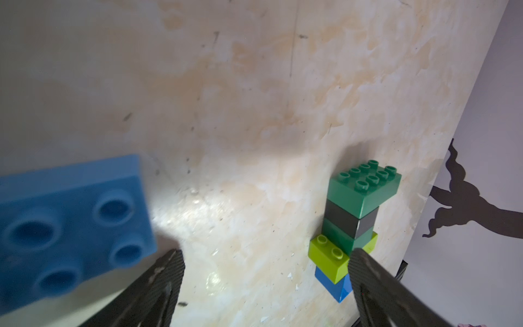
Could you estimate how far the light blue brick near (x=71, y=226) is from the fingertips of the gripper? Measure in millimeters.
The gap is 77 millimeters.
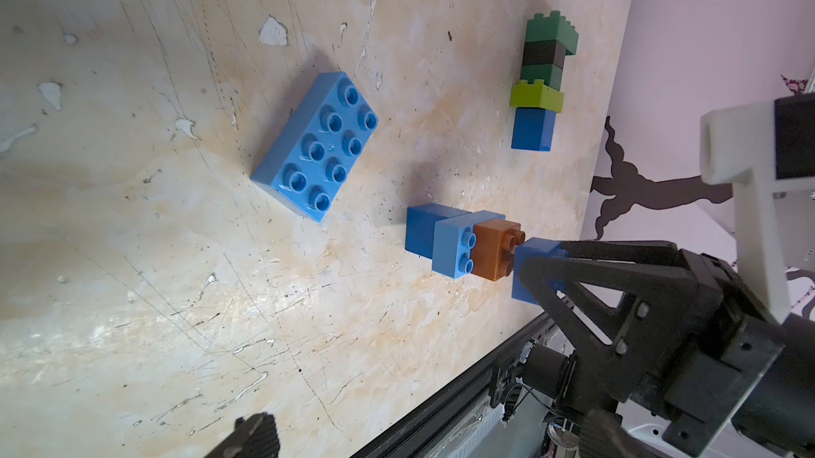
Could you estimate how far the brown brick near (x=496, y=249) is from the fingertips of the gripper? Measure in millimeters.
The gap is 129 millimeters.
